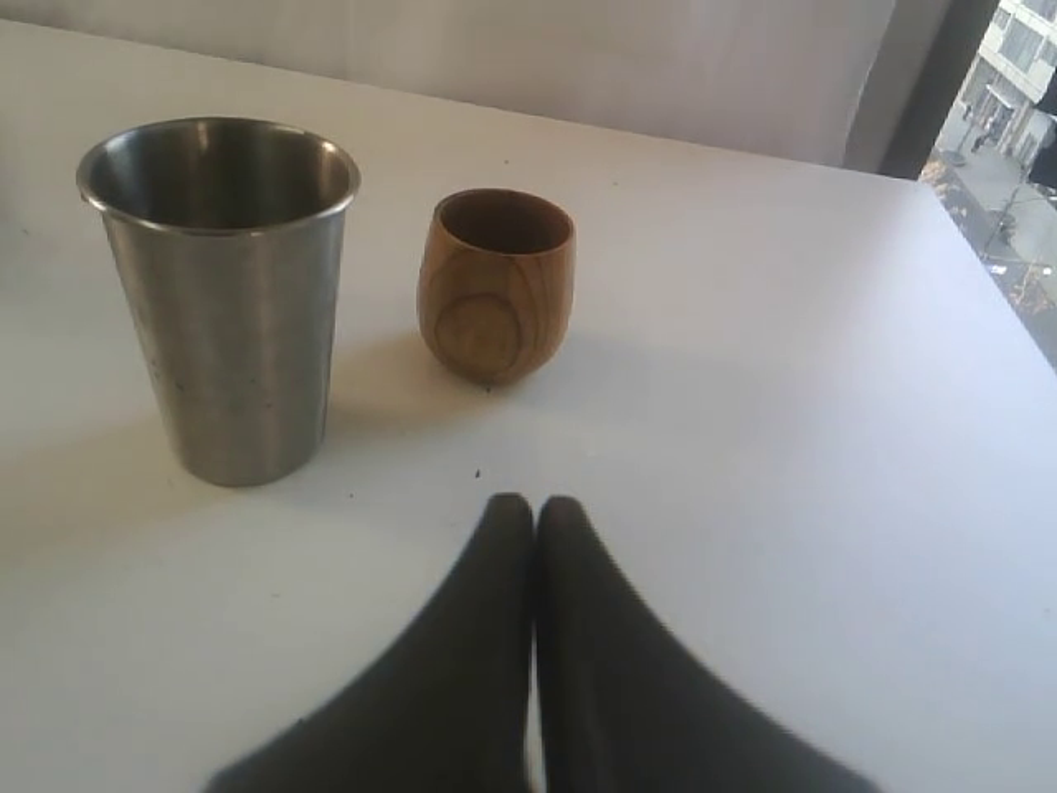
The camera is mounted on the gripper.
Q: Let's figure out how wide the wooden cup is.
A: 0.071 metres
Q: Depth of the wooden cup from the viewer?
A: 0.361 metres
